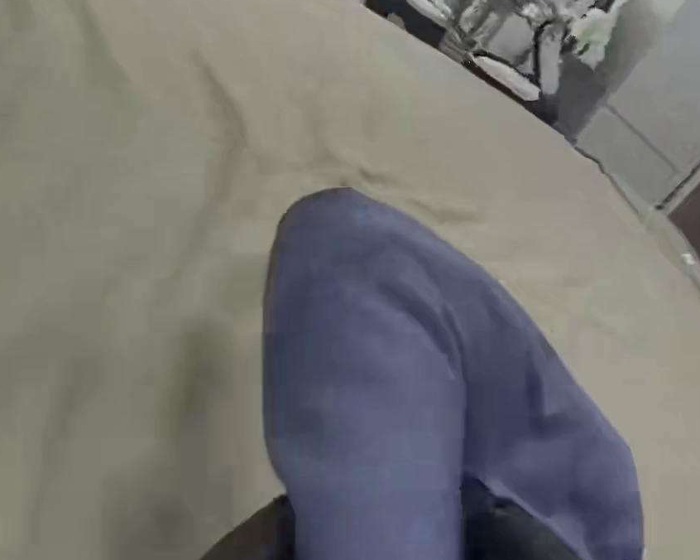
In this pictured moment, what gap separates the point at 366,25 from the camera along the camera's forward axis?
78.8 centimetres

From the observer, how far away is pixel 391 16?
3.253 m

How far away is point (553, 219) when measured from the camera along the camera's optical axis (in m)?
0.541

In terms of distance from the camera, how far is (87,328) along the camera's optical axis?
161mm

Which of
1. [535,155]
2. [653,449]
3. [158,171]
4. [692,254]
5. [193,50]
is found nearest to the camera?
[158,171]

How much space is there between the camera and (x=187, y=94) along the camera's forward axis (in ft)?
1.005

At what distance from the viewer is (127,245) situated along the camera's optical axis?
196 millimetres

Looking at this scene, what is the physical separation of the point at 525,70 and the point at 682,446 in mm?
3230

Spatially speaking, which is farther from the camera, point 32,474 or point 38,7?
point 38,7

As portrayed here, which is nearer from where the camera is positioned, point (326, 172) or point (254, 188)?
point (254, 188)

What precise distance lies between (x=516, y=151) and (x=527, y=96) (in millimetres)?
2457

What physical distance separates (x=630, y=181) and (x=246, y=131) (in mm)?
3617

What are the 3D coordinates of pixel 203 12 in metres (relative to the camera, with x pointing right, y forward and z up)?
(-0.160, 0.433, 0.279)

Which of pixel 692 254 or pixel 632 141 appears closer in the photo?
pixel 692 254

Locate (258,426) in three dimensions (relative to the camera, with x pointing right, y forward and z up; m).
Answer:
(-0.035, 0.172, -0.055)

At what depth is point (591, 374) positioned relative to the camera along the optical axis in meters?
0.330

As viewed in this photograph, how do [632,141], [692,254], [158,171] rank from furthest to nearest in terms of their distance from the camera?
[632,141]
[692,254]
[158,171]

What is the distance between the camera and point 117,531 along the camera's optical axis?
0.398 ft

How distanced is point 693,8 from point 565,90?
127.2 cm

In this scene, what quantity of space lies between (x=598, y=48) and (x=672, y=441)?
3.705 meters

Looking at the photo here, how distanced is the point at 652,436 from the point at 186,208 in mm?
376

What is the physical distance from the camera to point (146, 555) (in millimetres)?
121

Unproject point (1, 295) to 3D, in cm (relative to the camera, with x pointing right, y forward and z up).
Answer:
(-13.2, 14.8, -0.6)
